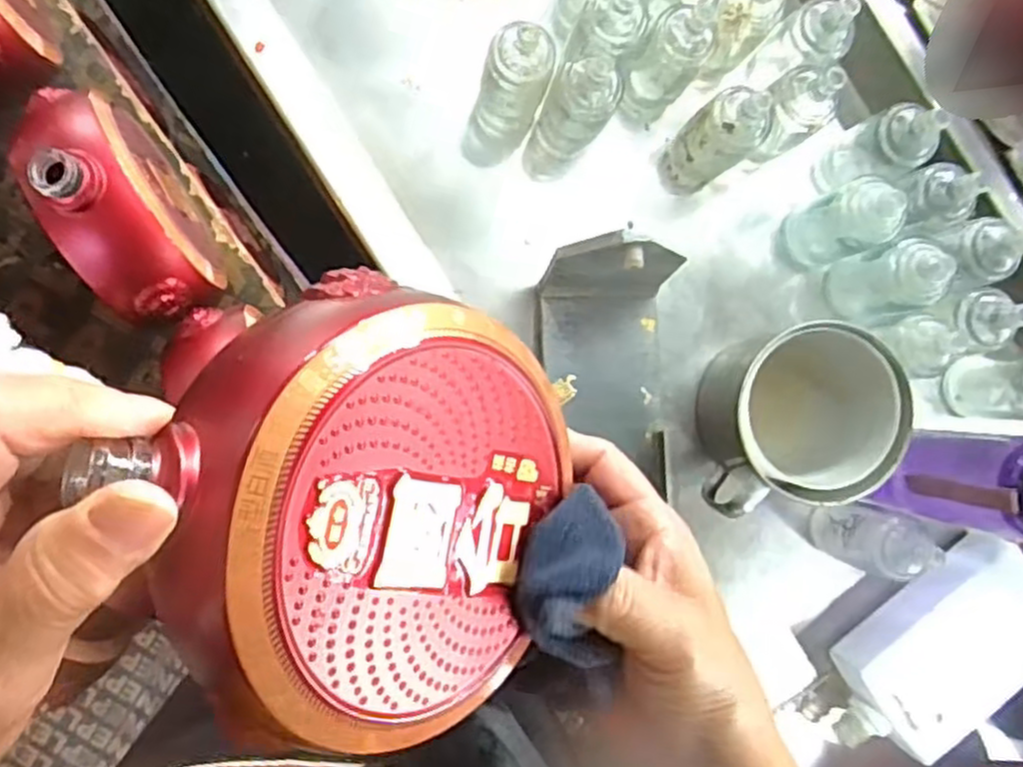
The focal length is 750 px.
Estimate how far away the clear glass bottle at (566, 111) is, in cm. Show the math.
Endpoints: (600, 56), (548, 180)
Real span ≈ 11.1 cm
Apparent span = sqrt((600 - 548)^2 + (180 - 56)^2) = 134 px
Distance = focal length * real span / apparent span = 750 * 11.1 / 134 = 62.1 cm
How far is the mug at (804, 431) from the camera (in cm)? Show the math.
Endpoints: (694, 418), (913, 418)
Real span ≈ 17.9 cm
Apparent span = 913 - 694 = 219 px
Distance = focal length * real span / apparent span = 750 * 17.9 / 219 = 61.3 cm
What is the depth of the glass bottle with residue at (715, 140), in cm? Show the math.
Endpoints: (667, 189), (765, 92)
Real span ≈ 11.3 cm
Apparent span = sqrt((765 - 667)^2 + (189 - 92)^2) = 138 px
Distance = focal length * real span / apparent span = 750 * 11.3 / 138 = 61.4 cm
